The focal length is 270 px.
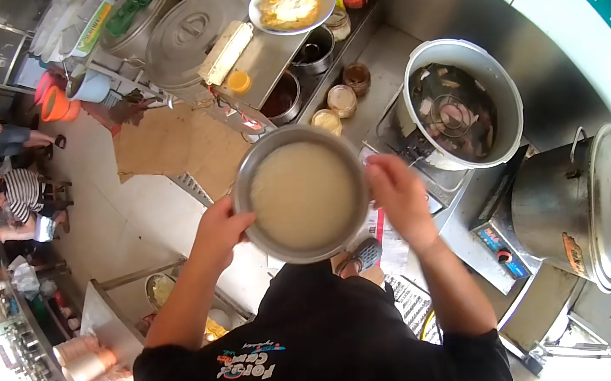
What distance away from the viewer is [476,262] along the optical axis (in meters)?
0.777

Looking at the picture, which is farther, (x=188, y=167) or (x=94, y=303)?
(x=188, y=167)

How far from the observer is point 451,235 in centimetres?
81.0

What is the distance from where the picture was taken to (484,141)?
52.8 cm

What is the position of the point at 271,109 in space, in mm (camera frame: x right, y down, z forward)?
(-88, -220, 691)

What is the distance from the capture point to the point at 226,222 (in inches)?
14.55

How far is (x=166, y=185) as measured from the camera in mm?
1521

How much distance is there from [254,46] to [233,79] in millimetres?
87

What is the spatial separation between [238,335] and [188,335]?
107mm

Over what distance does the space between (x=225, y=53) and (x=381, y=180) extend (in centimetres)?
34.6

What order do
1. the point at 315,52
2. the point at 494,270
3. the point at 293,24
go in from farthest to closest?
the point at 494,270
the point at 315,52
the point at 293,24

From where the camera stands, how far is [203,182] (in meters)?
1.474

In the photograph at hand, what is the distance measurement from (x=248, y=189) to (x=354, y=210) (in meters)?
0.173

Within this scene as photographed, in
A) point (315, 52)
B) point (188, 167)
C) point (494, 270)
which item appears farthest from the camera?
point (188, 167)

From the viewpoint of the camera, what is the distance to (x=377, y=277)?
1.252m

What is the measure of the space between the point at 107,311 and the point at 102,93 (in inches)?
71.87

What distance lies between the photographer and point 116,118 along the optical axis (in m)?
1.604

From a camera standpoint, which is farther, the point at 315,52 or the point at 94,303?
the point at 94,303

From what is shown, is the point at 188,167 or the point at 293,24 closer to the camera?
the point at 293,24

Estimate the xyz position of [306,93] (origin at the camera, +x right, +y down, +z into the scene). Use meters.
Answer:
(0.005, -0.264, 0.683)

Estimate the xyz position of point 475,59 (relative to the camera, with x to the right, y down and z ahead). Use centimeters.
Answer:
(39.4, -31.2, 46.6)

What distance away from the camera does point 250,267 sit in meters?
1.423

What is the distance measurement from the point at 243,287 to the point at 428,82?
135.2 centimetres
